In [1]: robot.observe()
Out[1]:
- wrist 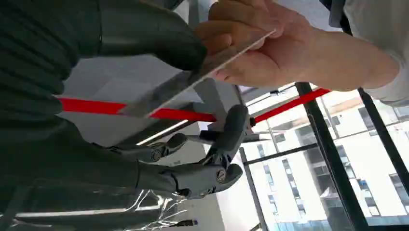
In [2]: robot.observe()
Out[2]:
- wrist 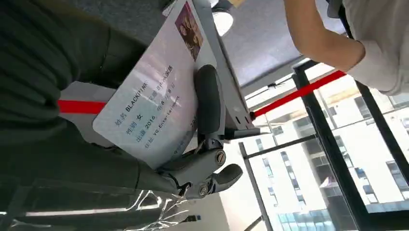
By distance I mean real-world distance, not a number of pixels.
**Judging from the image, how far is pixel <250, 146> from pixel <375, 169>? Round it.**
approximately 6 ft

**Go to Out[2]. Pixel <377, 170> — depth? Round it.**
approximately 8 ft

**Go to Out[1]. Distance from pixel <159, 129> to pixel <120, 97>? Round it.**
approximately 4 ft

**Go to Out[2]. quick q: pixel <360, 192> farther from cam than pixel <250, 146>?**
no

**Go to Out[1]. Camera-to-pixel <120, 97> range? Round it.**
approximately 8 ft

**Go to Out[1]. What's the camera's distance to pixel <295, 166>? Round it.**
approximately 11 ft

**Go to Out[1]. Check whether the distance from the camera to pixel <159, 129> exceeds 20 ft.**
no

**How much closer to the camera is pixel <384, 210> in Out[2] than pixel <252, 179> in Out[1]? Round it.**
4 ft

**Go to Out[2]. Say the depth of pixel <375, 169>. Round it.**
approximately 8 ft

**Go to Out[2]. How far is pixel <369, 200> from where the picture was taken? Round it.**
approximately 9 ft

